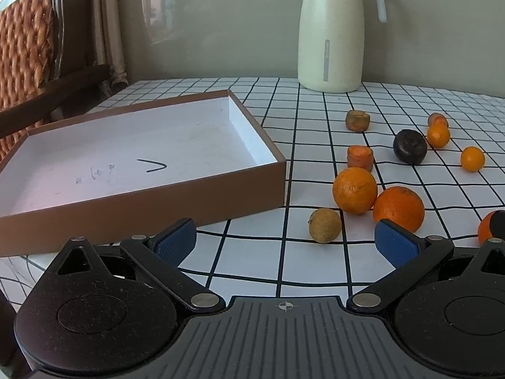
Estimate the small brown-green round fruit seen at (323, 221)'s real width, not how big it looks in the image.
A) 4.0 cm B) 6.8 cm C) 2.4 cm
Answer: C
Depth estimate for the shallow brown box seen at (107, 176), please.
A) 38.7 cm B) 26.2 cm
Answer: B
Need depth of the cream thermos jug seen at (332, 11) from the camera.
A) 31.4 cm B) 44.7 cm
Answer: B
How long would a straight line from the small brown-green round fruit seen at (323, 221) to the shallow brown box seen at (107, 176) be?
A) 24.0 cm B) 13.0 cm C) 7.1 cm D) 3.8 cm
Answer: A
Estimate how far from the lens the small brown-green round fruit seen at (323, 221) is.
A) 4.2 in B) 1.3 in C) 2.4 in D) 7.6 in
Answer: D
